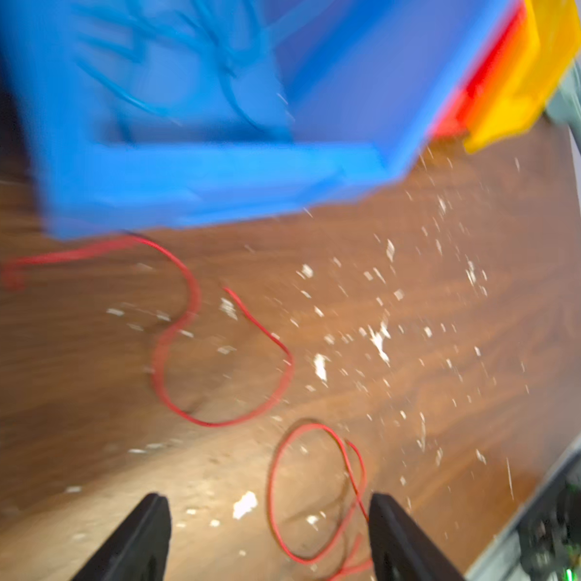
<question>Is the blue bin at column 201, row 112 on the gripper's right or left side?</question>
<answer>left</answer>
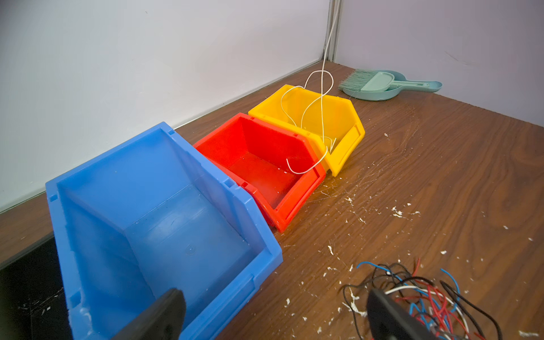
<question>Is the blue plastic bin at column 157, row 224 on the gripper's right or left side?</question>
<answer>left</answer>
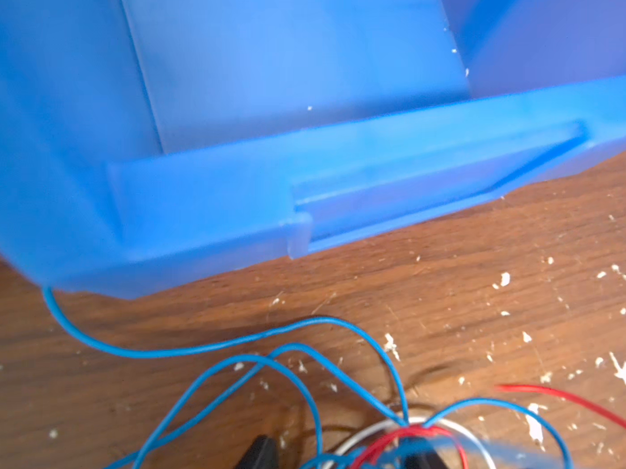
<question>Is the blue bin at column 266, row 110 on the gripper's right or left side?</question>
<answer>left</answer>
